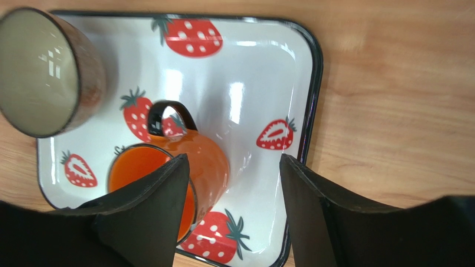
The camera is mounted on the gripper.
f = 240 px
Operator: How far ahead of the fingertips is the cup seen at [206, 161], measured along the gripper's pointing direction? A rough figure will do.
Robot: 3 centimetres.
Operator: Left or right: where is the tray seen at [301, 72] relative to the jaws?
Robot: Right.
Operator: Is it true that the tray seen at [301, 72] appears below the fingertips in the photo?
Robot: No.
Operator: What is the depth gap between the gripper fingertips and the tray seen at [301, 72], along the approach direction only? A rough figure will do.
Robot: 10 centimetres.
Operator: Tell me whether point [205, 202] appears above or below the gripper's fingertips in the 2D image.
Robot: Below.
